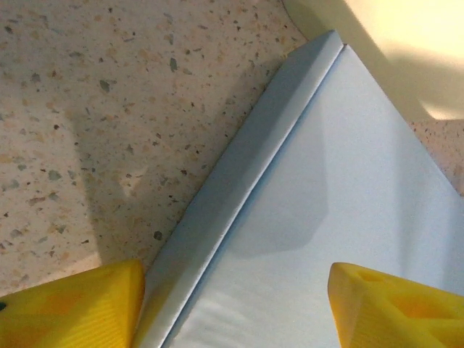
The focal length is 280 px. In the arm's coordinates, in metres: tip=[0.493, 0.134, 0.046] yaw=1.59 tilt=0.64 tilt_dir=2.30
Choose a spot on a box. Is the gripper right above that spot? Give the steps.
Box: at (324, 180)
Spot straight below the gripper: (235, 277)
Gap right in the picture ~ 0.037 m
Gap up in the picture ~ 0.030 m
Picture right, in the arm's axes = (cos(yaw), sin(yaw)) = (cos(1.59), sin(1.59)) = (-0.019, 1.000)
Picture up, in the arm's axes = (-sin(yaw), cos(yaw)) = (-1.000, -0.019)
Move = gap right * picture right + gap up * picture up = 0.037 * (-0.019, 1.000) + 0.030 * (-1.000, -0.019) = (-0.031, 0.036) m
Target = tip + move = (0.493, 0.134) + (-0.031, 0.036) = (0.462, 0.170) m
Length of the move = sqrt((-0.031)**2 + 0.036**2) = 0.048 m
Lined up (within 0.02 m)? 0.048 >= 0.02, so no
